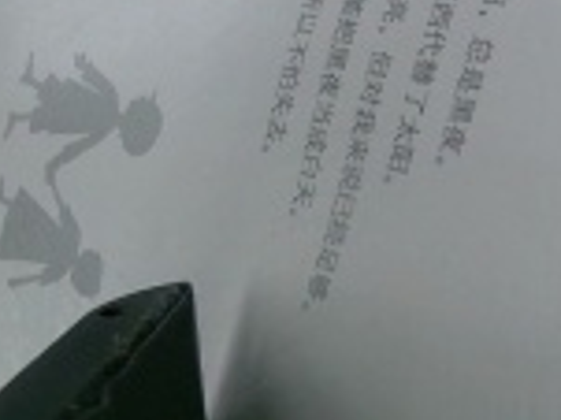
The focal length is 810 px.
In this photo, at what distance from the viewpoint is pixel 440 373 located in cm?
9.1

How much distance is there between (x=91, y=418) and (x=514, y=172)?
0.052 meters

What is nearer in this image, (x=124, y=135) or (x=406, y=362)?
(x=406, y=362)

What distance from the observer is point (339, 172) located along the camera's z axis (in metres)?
0.109

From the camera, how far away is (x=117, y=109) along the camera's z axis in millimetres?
129

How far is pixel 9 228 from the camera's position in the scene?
14.2 cm

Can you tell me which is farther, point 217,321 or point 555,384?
point 217,321

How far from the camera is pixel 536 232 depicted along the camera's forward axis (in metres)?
0.087

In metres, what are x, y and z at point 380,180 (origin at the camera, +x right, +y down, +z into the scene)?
(0.013, -0.004, 0.104)

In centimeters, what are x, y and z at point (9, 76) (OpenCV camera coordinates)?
(-4.5, -2.2, 15.1)

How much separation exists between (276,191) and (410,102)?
23 millimetres

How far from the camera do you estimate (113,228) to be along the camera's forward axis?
122 millimetres

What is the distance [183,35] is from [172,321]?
59 millimetres

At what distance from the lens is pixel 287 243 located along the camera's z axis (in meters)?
0.111

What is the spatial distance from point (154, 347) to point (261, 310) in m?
0.029

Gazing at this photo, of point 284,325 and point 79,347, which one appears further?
point 284,325

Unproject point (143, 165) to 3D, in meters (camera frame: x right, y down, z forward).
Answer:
(-0.019, -0.006, 0.121)

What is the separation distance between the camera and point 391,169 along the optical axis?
103 mm

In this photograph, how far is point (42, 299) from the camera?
0.432 feet

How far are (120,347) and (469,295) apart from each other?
3.8cm
